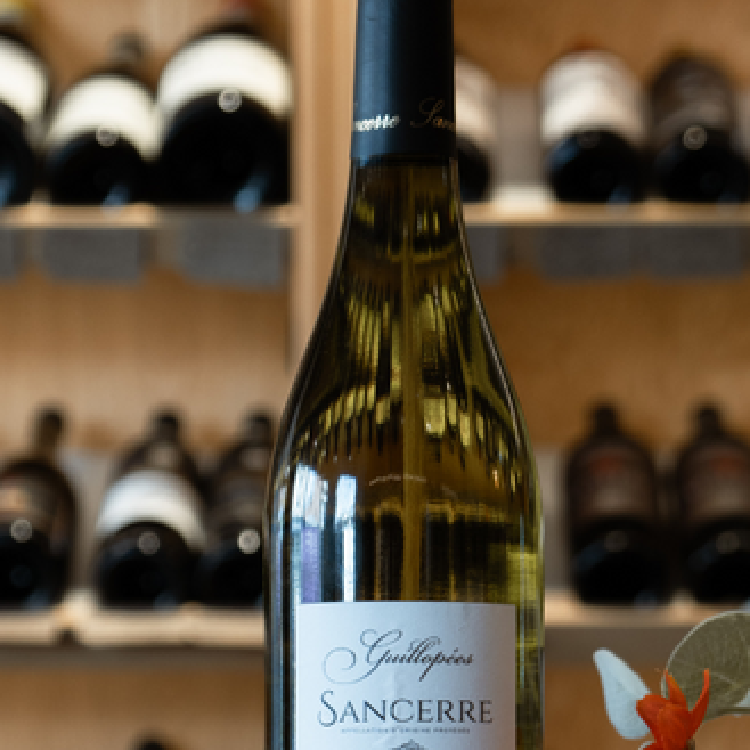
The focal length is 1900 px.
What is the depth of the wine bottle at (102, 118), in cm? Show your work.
Edges: (124, 33), (124, 204)
True size ≈ 15.9 cm
Apparent size = 204 - 33 = 171 px
Distance from the camera = focal length × true size / apparent size = 1900 × 15.9 / 171 = 176.7 cm
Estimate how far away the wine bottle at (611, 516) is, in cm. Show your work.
Edges: (605, 403), (623, 605)
True size ≈ 18.5 cm
Apparent size = √((623 - 605)² + (605 - 403)²) = 203 px
Distance from the camera = focal length × true size / apparent size = 1900 × 18.5 / 203 = 173.2 cm
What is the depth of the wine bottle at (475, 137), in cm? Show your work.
Edges: (474, 63), (478, 201)
True size ≈ 12.7 cm
Apparent size = √((478 - 474)² + (201 - 63)²) = 138 px
Distance from the camera = focal length × true size / apparent size = 1900 × 12.7 / 138 = 174.9 cm
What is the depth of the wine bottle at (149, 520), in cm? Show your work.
Edges: (164, 409), (155, 607)
True size ≈ 17.9 cm
Apparent size = √((164 - 155)² + (607 - 409)²) = 198 px
Distance from the camera = focal length × true size / apparent size = 1900 × 17.9 / 198 = 171.8 cm
